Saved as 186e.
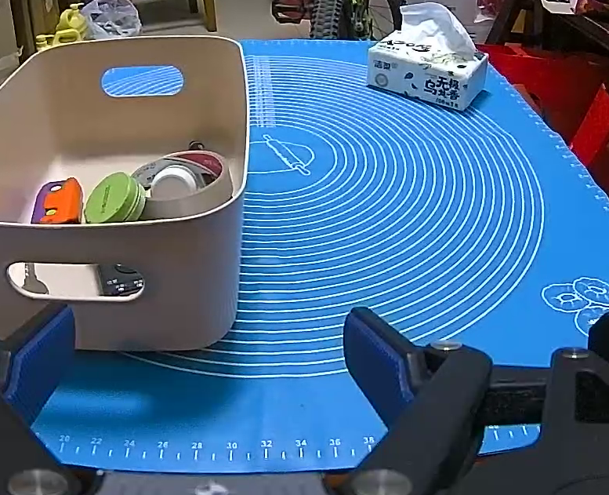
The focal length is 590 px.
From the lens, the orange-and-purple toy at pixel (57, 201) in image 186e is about 0.47 meters away.
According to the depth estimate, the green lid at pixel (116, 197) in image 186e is 0.42 meters from the camera.
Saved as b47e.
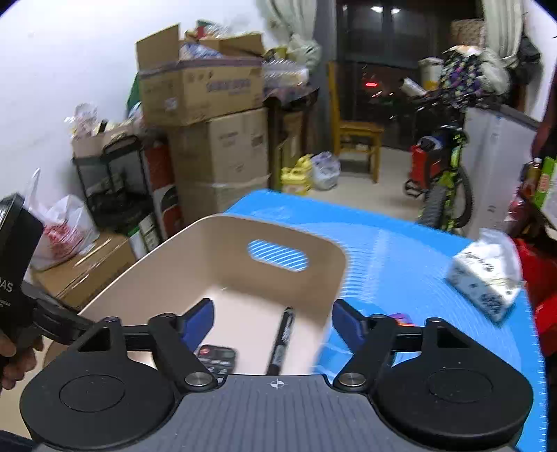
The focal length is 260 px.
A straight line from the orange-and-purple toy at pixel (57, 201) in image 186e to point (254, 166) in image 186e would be 0.19 meters long.
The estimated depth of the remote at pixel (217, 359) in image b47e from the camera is 0.27 meters.
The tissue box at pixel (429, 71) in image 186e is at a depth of 0.67 meters.
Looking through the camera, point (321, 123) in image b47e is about 2.04 meters away.
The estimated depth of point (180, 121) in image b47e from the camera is 0.77 meters.
